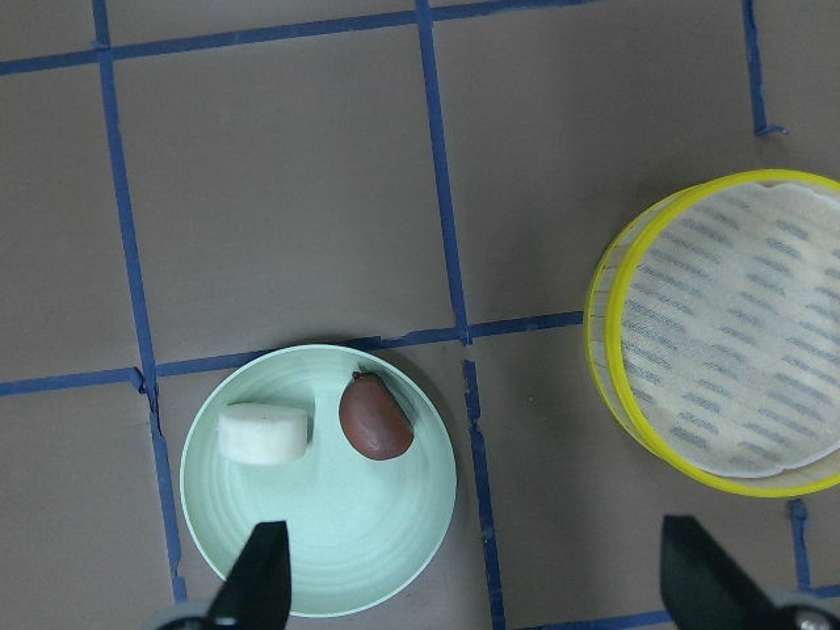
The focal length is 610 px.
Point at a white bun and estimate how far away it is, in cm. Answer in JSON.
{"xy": [264, 433], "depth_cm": 45.6}
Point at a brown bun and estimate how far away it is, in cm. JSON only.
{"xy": [374, 416], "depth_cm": 43.7}
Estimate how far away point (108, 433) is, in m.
0.479
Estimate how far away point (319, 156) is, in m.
0.462
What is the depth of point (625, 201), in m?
0.467
